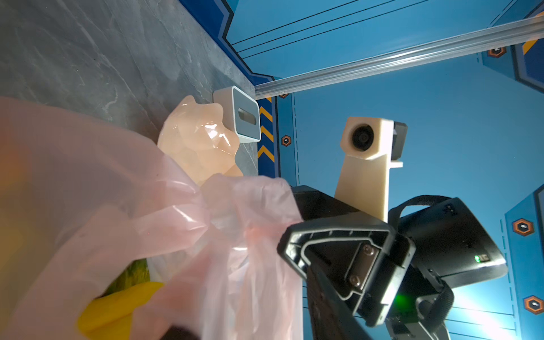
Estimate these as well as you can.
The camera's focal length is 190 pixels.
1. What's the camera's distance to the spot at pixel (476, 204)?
about 57.9 cm
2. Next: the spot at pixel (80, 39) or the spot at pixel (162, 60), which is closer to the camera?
the spot at pixel (80, 39)
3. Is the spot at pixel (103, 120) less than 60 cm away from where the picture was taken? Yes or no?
yes
